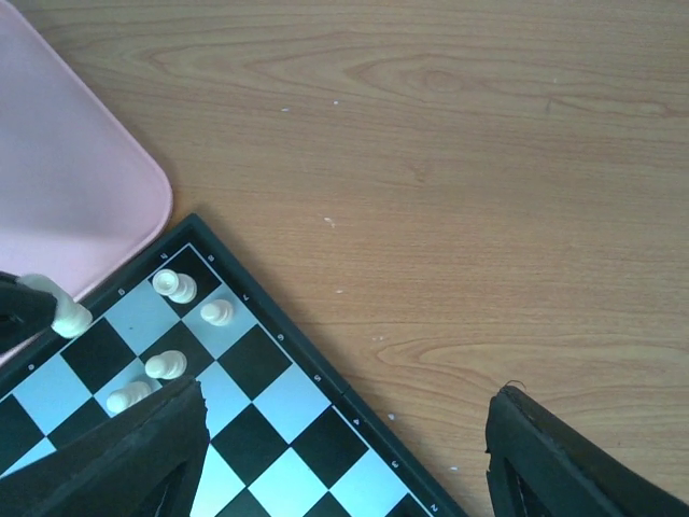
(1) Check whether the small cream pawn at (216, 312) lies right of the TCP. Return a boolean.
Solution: False
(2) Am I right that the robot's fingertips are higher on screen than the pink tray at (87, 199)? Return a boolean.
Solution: False
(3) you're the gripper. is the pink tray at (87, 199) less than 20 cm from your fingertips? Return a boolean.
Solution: False
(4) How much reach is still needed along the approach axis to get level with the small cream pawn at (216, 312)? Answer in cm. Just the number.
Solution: 11.5
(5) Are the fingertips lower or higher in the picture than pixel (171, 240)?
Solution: Lower
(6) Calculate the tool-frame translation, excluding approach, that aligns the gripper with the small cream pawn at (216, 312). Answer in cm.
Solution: left by 7.0 and down by 5.0
